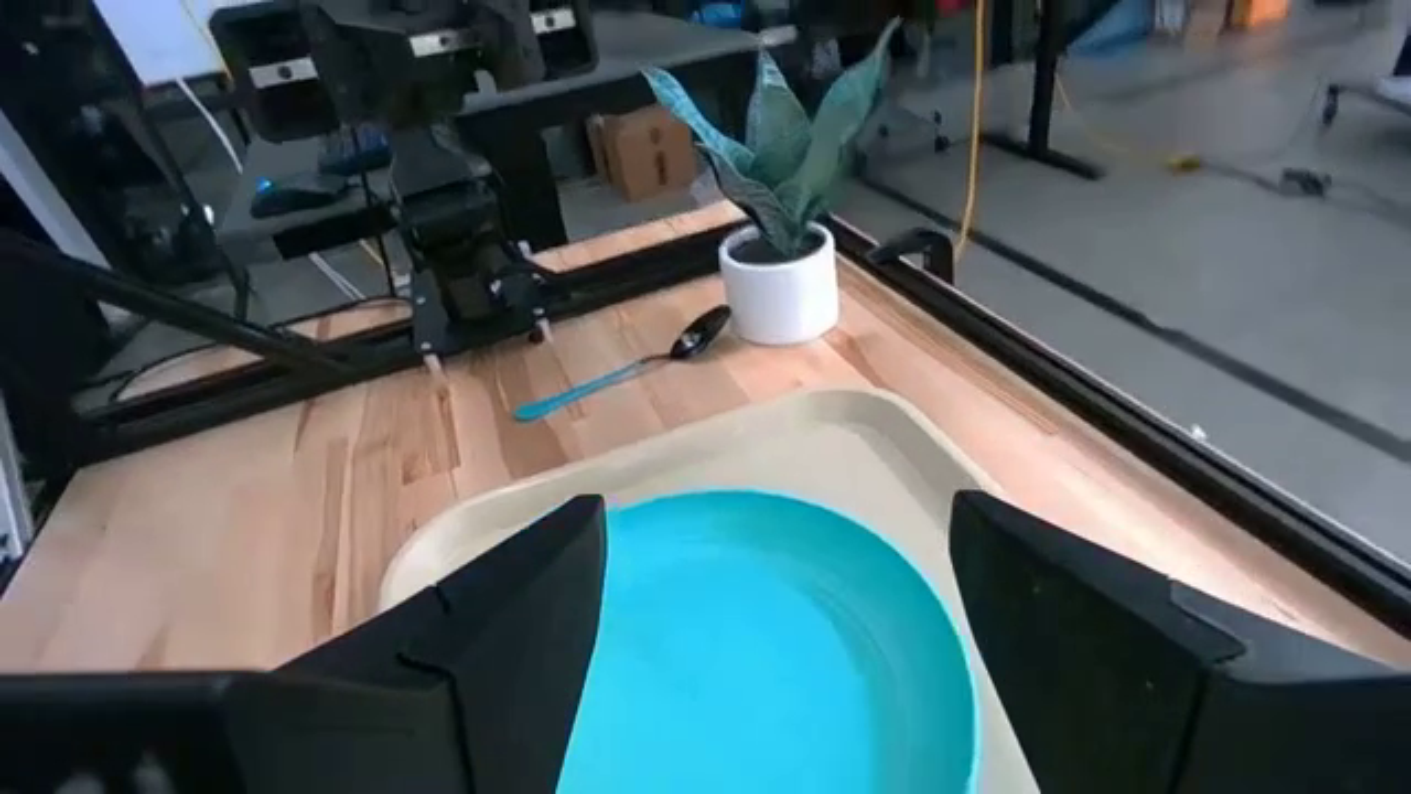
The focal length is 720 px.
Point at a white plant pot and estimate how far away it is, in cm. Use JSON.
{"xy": [781, 294], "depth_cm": 58.2}
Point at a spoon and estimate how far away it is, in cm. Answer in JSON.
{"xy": [697, 334], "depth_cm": 61.6}
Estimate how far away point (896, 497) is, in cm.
44.1
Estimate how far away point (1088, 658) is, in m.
0.07
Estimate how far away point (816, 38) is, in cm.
214.2
